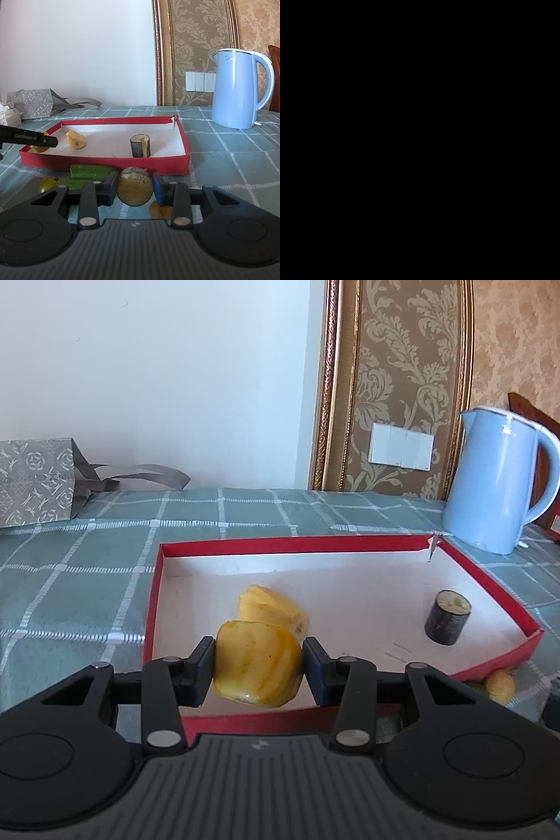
* **the yellow fruit chunk at <257, 664> camera depth:** 12.8 centimetres
* **camera range to point <482, 578>:** 29.3 centimetres
* **the red tray at <289, 545> z-depth:** 31.9 centimetres
* **the grey gift bag at <9, 487> distance from viewpoint:** 33.0 centimetres
* **depth of point <475, 680>:** 18.3 centimetres
